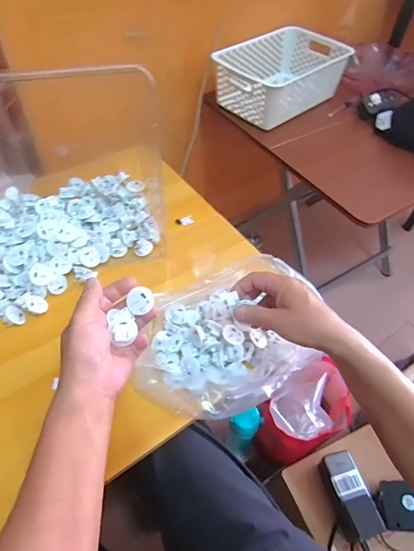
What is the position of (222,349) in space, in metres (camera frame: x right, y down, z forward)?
(0.022, 0.103, 0.518)

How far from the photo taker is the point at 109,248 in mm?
633

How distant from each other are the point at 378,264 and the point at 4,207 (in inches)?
44.22

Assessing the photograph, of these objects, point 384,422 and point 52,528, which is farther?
point 384,422

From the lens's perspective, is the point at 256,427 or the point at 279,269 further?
the point at 256,427

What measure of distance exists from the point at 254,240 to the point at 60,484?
2.772 feet

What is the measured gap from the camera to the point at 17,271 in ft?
1.93

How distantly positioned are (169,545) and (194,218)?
515 millimetres

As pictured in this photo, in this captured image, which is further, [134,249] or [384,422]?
[134,249]

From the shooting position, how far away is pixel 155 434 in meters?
0.46

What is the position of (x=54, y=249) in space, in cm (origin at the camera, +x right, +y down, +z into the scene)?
(-24.6, -4.2, 60.1)

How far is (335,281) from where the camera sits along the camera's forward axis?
1316mm

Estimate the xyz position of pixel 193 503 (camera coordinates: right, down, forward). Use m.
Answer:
(-0.018, 0.289, 0.472)

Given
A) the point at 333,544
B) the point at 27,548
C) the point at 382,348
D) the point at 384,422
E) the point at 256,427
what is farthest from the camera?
the point at 382,348

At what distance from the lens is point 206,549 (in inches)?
17.84

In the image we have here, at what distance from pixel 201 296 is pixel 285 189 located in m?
0.52

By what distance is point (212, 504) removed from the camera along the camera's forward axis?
46.9cm

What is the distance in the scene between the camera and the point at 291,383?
89.1cm

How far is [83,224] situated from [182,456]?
1.339ft

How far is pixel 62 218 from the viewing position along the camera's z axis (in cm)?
63.3

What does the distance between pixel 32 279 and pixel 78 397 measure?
0.953 ft

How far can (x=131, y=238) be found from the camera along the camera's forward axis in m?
0.65

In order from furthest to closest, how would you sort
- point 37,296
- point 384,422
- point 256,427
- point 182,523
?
point 256,427
point 37,296
point 182,523
point 384,422
